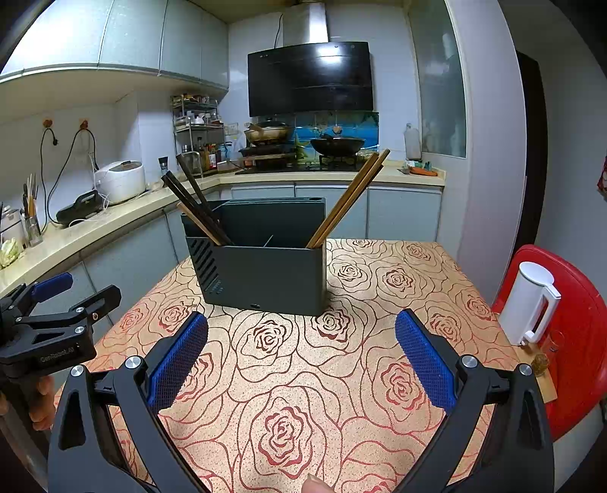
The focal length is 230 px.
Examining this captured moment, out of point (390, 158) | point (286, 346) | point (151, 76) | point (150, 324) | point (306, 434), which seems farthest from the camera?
point (390, 158)

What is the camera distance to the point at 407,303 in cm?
35.5

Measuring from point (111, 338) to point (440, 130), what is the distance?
1.487 m

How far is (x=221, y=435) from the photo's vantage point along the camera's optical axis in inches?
6.75

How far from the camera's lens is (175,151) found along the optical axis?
129.3 cm

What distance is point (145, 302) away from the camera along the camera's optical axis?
0.379m

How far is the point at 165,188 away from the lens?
1.110m

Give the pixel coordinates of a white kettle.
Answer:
(531,303)

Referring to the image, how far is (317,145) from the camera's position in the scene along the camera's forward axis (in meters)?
1.237

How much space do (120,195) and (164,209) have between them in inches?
13.46

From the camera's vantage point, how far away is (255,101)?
1.388 m

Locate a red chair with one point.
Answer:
[577,341]

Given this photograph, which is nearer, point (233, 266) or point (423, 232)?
point (233, 266)

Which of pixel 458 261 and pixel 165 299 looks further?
pixel 458 261

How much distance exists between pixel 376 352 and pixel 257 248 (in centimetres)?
21.0

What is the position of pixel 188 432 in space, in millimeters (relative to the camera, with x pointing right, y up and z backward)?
(-120, -195, -167)

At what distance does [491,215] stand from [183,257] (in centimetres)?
136.7

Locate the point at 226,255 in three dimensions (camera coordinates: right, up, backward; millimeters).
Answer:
(-109, -10, -327)

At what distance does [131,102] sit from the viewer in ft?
2.921
